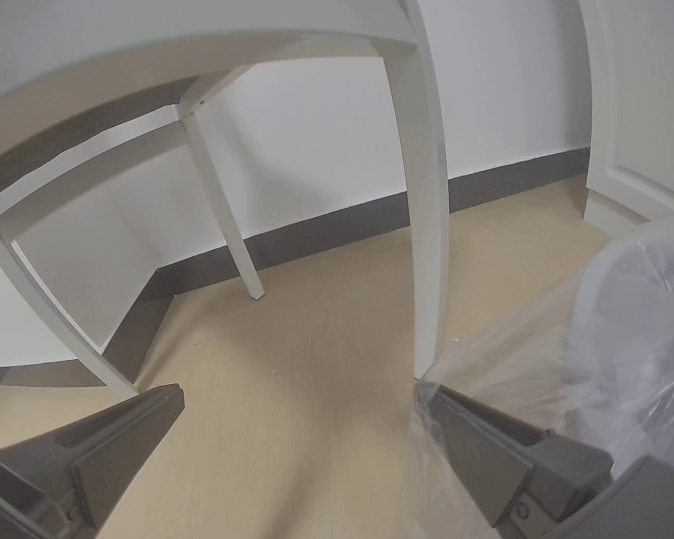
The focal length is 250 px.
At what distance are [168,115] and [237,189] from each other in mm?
214

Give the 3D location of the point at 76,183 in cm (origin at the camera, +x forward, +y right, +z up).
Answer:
(21.3, -33.2, 11.2)

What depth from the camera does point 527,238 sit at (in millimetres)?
498

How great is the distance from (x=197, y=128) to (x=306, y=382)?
426mm

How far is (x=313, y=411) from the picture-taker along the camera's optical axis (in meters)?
0.311

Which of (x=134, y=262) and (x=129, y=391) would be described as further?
(x=134, y=262)

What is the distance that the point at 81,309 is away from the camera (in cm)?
30.2

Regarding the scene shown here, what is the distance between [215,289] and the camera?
1.936ft

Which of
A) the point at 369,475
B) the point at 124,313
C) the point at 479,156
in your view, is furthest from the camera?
the point at 479,156

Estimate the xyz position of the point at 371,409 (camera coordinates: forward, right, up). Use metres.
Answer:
(0.301, 0.048, -0.176)

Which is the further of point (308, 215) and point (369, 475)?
point (308, 215)

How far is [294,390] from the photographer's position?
1.117ft

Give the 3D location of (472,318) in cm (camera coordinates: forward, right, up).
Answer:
(37.9, 21.4, -7.6)

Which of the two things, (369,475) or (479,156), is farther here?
(479,156)

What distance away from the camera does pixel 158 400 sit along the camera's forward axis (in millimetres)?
67

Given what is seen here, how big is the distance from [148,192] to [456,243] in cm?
69.8

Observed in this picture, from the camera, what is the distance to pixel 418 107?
0.140m

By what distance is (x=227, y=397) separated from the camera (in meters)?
0.342

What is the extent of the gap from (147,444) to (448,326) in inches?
15.64

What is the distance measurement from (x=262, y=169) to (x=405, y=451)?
53.8 centimetres

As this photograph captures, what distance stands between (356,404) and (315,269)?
1.069 ft

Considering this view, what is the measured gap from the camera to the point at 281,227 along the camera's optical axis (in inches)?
22.54

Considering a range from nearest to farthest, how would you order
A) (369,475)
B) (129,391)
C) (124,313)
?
(369,475)
(129,391)
(124,313)
